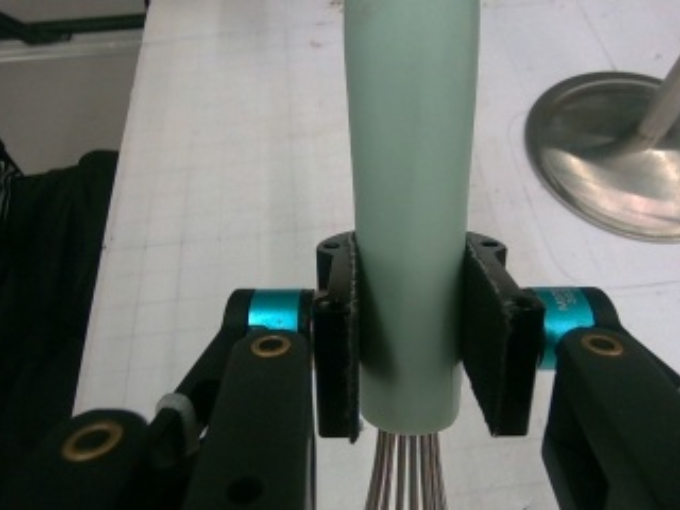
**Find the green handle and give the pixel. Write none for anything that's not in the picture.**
(413,202)

